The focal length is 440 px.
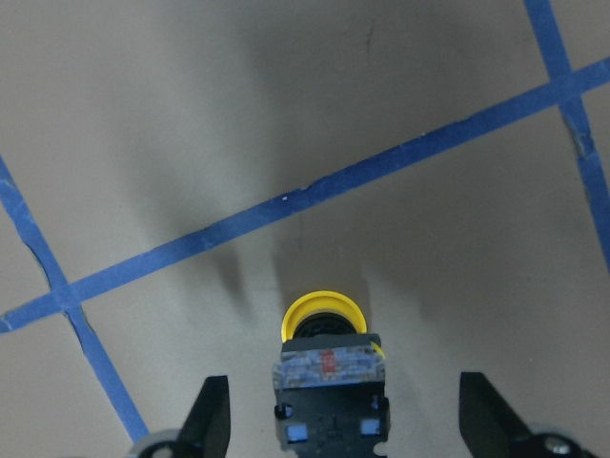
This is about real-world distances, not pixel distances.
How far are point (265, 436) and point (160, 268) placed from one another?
0.097 m

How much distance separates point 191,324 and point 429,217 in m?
0.120

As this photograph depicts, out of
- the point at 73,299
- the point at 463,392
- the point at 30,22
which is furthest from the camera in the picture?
the point at 73,299

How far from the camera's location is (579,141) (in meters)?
0.193

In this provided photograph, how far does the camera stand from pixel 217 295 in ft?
0.669

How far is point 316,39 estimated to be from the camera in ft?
0.605

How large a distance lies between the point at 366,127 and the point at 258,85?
0.162 ft

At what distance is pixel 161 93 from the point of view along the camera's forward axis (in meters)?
0.188

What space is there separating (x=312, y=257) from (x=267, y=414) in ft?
0.268

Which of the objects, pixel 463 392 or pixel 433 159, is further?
pixel 433 159

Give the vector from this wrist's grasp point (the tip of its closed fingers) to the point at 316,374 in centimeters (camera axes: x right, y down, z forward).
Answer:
(-1.0, -1.2, -2.1)

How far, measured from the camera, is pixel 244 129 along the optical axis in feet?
0.625

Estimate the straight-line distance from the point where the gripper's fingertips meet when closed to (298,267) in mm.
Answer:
60

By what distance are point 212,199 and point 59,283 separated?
3.19 inches

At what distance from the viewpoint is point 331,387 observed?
134mm

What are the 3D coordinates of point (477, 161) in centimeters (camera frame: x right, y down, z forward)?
(7.5, -3.0, 19.4)

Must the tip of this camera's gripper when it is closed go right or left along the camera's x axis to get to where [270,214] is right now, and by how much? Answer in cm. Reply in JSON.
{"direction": "left", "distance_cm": 2.9}

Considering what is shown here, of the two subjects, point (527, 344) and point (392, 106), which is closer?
point (392, 106)

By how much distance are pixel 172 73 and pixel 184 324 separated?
11.2cm

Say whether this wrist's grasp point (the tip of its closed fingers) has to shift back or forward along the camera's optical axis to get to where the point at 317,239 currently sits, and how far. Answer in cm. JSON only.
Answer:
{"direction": "forward", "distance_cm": 3.9}

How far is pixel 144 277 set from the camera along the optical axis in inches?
7.96

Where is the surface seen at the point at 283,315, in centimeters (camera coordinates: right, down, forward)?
(-1.1, 3.9, 20.6)

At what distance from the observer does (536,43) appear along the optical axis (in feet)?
0.608

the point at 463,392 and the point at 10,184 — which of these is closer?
the point at 463,392

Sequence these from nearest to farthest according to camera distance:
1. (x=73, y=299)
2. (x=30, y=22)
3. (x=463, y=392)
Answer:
1. (x=463, y=392)
2. (x=30, y=22)
3. (x=73, y=299)

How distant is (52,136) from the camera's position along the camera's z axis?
190 mm

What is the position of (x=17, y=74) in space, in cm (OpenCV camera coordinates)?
(-12.2, -6.6, 18.6)
